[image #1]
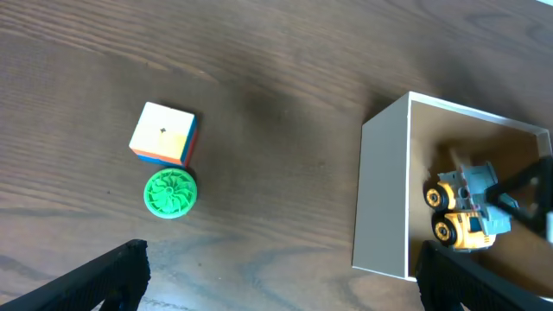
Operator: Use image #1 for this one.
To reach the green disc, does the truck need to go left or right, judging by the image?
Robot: left
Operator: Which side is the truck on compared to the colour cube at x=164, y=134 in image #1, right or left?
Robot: right
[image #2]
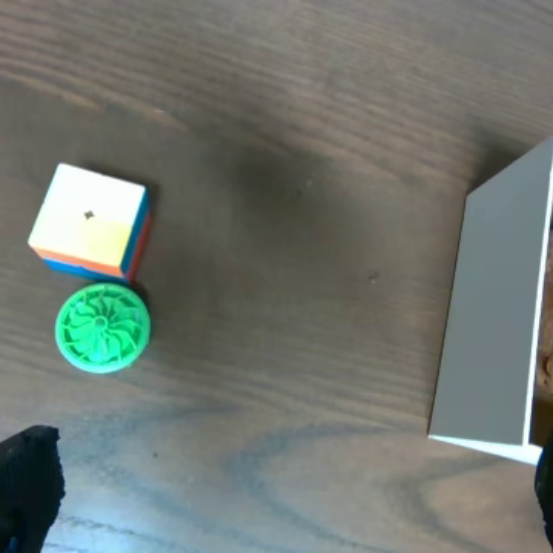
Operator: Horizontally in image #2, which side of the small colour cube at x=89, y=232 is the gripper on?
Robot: right
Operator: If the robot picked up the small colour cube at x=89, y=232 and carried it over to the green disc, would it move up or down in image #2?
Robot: down
